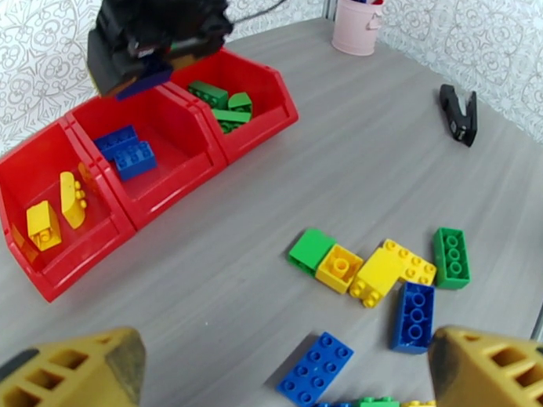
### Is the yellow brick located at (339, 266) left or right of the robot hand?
right

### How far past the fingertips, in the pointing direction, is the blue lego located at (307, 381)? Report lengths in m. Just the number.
0.074

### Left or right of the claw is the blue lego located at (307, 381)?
right

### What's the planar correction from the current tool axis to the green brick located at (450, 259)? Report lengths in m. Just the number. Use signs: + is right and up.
0.175, -0.111

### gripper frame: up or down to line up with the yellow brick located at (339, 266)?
down

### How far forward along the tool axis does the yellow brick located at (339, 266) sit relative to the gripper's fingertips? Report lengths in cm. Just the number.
17.6

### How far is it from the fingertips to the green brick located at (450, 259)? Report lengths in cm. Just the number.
27.1

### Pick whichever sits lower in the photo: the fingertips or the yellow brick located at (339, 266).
the fingertips

